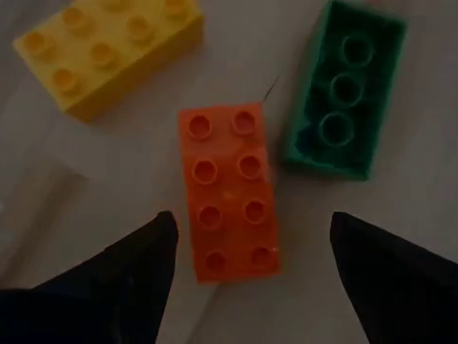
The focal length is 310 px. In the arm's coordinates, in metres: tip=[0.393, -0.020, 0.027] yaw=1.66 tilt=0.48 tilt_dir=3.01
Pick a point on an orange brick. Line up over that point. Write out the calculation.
Orange brick: at (223, 154)
Where the gripper would land: (256, 228)
Error right in the image: about -0.012 m
Error up in the image: about 0.026 m
Image right, in the arm's axes = (cos(yaw), sin(yaw)) = (cos(1.66), sin(1.66)) = (-0.089, 0.996)
Image up, in the arm's axes = (-sin(yaw), cos(yaw)) = (-0.996, -0.089)
Move = error right * image right + error up * image up = -0.012 * (-0.089, 0.996) + 0.026 * (-0.996, -0.089) = (-0.025, -0.014) m
Target = tip + move = (0.393, -0.020) + (-0.025, -0.014) = (0.368, -0.034) m
Length of the move = sqrt((-0.025)^2 + (-0.014)^2) = 0.029 m
Lined up before the move (within 0.02 m)? 0.029 >= 0.02, so no
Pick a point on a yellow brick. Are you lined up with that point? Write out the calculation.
Yellow brick: at (100, 46)
Where the gripper would land: (256, 228)
Error right in the image: about -0.057 m
Error up in the image: about 0.066 m
Image right, in the arm's axes = (cos(yaw), sin(yaw)) = (cos(1.66), sin(1.66)) = (-0.089, 0.996)
Image up, in the arm's axes = (-sin(yaw), cos(yaw)) = (-0.996, -0.089)
Move = error right * image right + error up * image up = -0.057 * (-0.089, 0.996) + 0.066 * (-0.996, -0.089) = (-0.061, -0.063) m
Target = tip + move = (0.393, -0.020) + (-0.061, -0.063) = (0.332, -0.083) m
Length of the move = sqrt((-0.061)^2 + (-0.063)^2) = 0.088 m
Lined up (within 0.02 m)? 0.088 >= 0.02, so no
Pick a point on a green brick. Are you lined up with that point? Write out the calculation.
Green brick: at (357, 38)
Where the gripper would land: (256, 228)
Error right in the image: about 0.038 m
Error up in the image: about 0.071 m
Image right, in the arm's axes = (cos(yaw), sin(yaw)) = (cos(1.66), sin(1.66)) = (-0.089, 0.996)
Image up, in the arm's axes = (-sin(yaw), cos(yaw)) = (-0.996, -0.089)
Move = error right * image right + error up * image up = 0.038 * (-0.089, 0.996) + 0.071 * (-0.996, -0.089) = (-0.074, 0.032) m
Target = tip + move = (0.393, -0.020) + (-0.074, 0.032) = (0.319, 0.012) m
Length of the move = sqrt((-0.074)^2 + 0.032^2) = 0.081 m
Lined up (within 0.02 m)? 0.081 >= 0.02, so no
